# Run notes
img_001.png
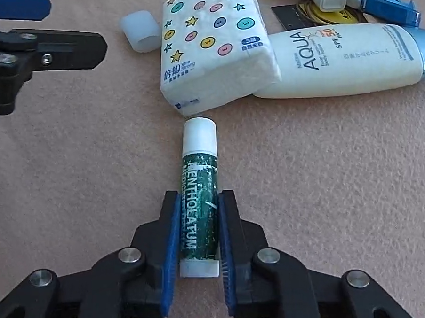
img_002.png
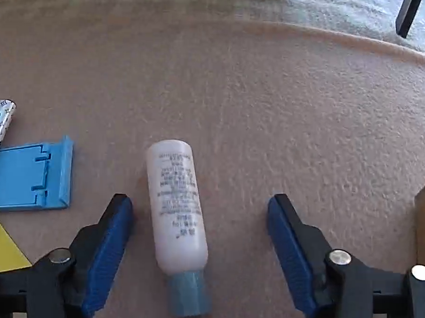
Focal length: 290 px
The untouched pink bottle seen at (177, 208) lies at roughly 11 cm from the camera.
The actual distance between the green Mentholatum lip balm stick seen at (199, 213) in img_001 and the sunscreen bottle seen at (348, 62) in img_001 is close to 11 cm.
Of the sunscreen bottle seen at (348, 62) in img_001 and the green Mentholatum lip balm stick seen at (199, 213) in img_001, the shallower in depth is the green Mentholatum lip balm stick.
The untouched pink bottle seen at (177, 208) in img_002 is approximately 2 cm in width.
